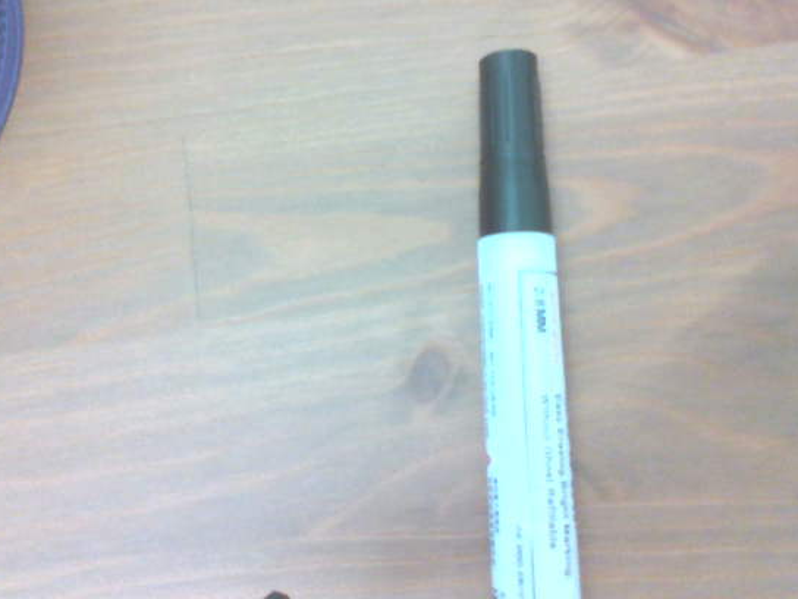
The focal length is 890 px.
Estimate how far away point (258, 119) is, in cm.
20.0
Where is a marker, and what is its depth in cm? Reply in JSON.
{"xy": [536, 561], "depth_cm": 16.3}
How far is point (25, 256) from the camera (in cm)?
19.9
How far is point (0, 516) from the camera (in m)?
0.189
